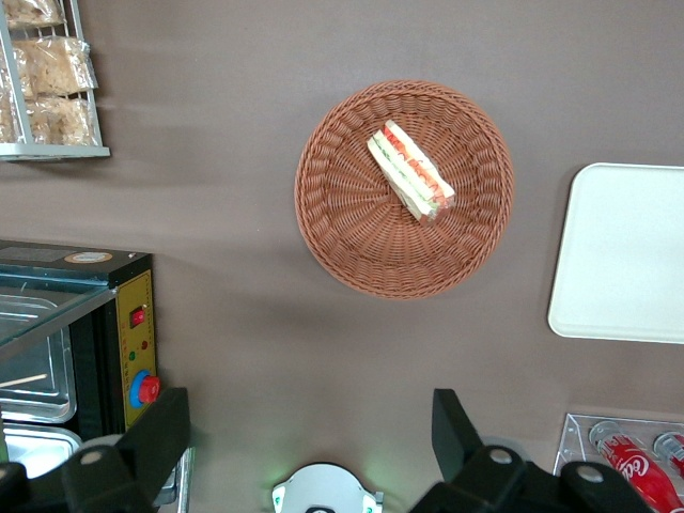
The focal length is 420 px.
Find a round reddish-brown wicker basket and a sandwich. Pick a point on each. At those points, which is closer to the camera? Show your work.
Round reddish-brown wicker basket: at (342, 234), depth ≈ 62.1 cm
Sandwich: at (413, 170), depth ≈ 50.6 cm
Depths: 50.6 < 62.1
Closer to the camera: sandwich
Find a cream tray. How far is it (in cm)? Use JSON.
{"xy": [621, 258], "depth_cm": 61.5}
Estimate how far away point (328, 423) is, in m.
0.717
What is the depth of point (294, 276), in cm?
65.4
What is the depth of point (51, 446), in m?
0.618
